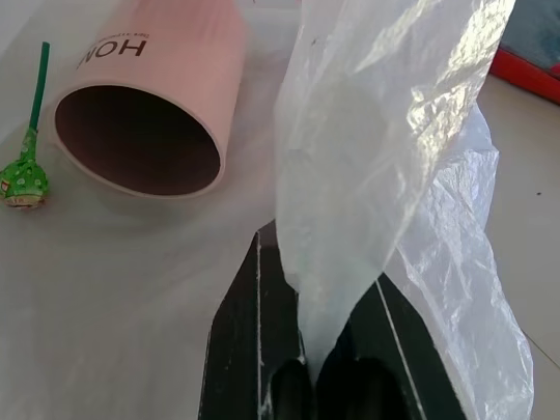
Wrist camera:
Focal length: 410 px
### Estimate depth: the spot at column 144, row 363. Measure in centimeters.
~17.1 cm

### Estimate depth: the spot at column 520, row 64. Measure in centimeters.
~28.7 cm

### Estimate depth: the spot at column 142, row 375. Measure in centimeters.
~16.8 cm

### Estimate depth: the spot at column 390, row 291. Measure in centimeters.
~6.7 cm

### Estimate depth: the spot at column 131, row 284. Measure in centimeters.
~18.7 cm

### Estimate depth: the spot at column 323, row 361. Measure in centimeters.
~6.2 cm

